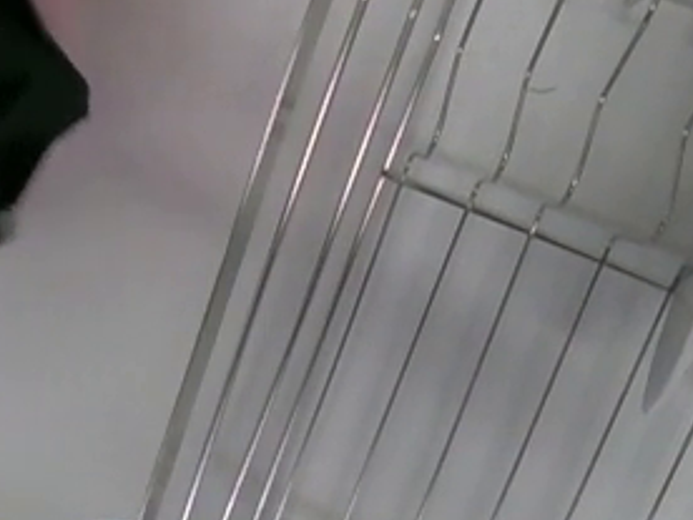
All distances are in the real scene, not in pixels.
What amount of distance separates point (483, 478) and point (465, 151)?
5.65 inches

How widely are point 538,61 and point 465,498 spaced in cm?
19.2

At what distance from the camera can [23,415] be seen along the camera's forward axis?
51.5cm

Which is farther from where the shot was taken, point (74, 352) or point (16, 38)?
point (74, 352)

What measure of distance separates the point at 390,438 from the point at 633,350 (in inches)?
4.58

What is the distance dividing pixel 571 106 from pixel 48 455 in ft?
1.02

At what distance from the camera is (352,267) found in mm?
455

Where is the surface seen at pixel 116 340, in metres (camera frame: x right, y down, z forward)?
(-0.113, 0.041, 0.497)

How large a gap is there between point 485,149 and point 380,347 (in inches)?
3.91

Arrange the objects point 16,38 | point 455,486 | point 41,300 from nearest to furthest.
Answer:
point 16,38 → point 455,486 → point 41,300

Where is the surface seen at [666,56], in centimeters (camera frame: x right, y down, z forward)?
(13.1, -8.2, 40.9)

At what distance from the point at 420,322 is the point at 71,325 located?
0.598ft

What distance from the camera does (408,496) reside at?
0.44 meters

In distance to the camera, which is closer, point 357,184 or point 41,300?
point 357,184

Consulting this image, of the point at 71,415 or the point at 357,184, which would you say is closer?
the point at 357,184

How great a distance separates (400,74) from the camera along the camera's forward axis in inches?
17.70

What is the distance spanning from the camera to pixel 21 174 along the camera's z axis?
306 millimetres

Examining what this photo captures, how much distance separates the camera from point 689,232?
40.3 cm

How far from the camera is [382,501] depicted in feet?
1.47

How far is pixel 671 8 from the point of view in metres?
0.41

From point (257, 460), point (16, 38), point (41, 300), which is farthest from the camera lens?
point (41, 300)

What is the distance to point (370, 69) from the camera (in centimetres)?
45.4

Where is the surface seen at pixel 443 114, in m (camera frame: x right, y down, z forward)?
(0.042, -0.062, 0.439)
